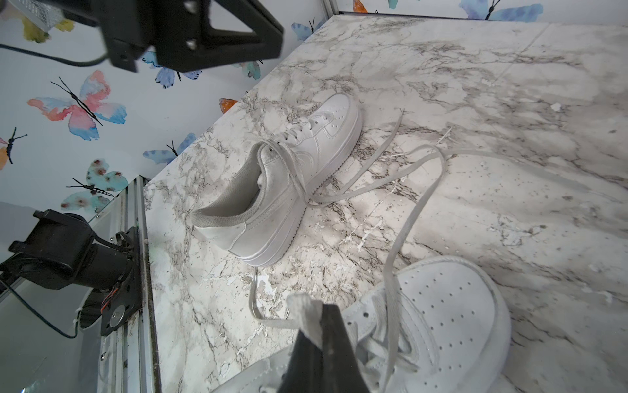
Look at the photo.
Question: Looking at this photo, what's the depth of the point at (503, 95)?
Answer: 28.6 cm

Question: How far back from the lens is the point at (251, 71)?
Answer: 66.1 cm

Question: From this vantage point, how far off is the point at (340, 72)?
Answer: 46.9 cm

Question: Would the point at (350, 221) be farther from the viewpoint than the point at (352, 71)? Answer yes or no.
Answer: no

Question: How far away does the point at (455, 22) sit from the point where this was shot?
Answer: 40.3 cm

